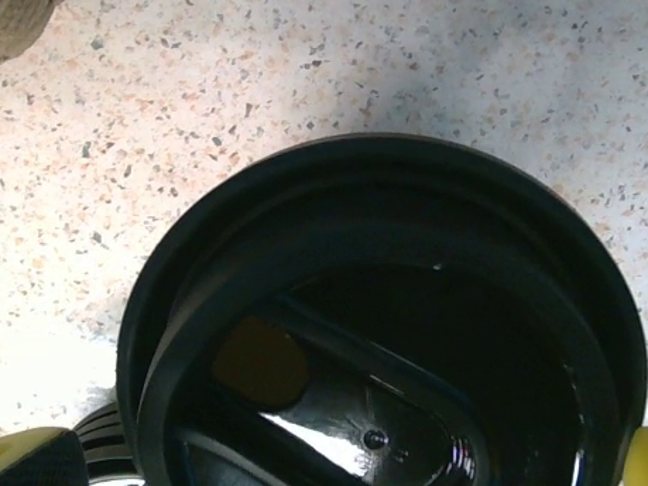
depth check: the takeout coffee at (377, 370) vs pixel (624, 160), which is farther pixel (624, 160)
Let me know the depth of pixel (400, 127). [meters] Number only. 0.187
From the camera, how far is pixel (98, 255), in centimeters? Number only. 20.9
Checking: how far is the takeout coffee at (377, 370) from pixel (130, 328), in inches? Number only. 1.6
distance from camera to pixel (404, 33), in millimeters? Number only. 179
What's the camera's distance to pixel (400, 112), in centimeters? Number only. 18.6
